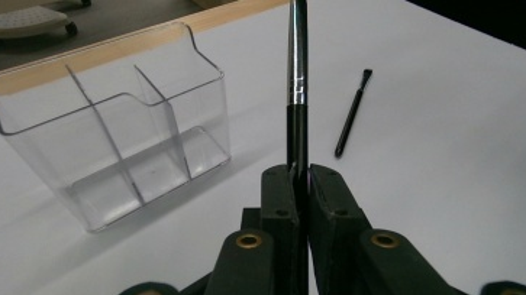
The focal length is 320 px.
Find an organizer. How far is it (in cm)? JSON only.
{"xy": [112, 119], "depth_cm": 18.0}
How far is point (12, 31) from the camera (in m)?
1.413
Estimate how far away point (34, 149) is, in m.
0.164
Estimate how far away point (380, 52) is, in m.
0.402
